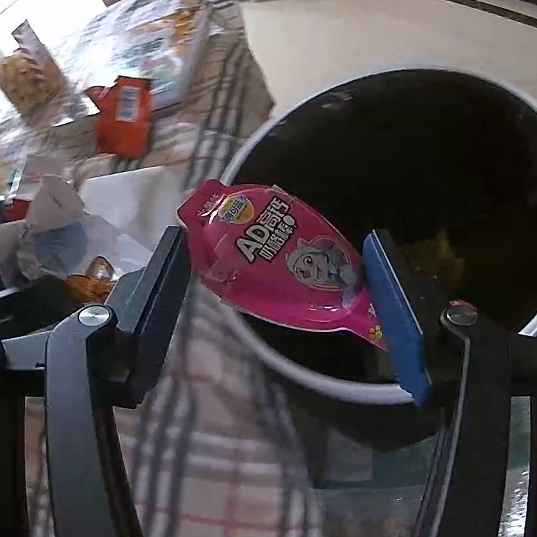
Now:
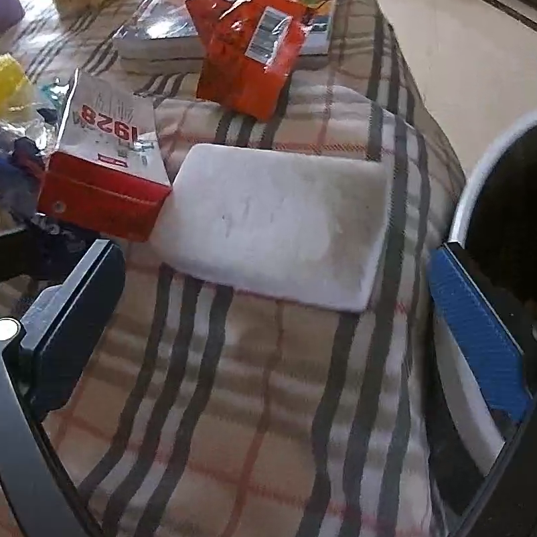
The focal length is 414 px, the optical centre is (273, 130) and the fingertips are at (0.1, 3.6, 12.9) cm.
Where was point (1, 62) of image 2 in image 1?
out of view
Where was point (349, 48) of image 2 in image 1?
[202, 91]
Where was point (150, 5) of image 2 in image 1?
[73, 95]
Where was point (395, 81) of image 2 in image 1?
[226, 107]
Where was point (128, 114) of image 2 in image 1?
[56, 175]
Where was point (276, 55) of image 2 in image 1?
[136, 114]
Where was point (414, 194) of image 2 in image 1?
[211, 178]
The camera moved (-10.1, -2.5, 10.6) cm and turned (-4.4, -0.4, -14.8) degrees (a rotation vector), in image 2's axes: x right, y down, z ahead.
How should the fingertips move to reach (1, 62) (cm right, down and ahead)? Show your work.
Match in image 1: out of view, so can't triangulate
Depth by eye ≈ 21.6 cm
Right of the camera ≈ -17.0 cm
Down from the camera ≈ -4.3 cm
Offset = (right, down, depth) - fingertips = (-17.0, -4.3, 21.6) - (0.1, 3.6, 12.9) = (-17.1, -7.9, 8.7) cm
Would closing now pinch that exact spot? no
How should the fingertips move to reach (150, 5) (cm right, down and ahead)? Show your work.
Match in image 1: (73, 95)
Lens distortion: too large to triangulate
Depth by eye ≈ 31.6 cm
Right of the camera ≈ -10.0 cm
Down from the camera ≈ -10.3 cm
Offset = (right, down, depth) - fingertips = (-10.0, -10.3, 31.6) - (0.1, 3.6, 12.9) = (-10.1, -13.9, 18.7) cm
Would closing now pinch that exact spot? no
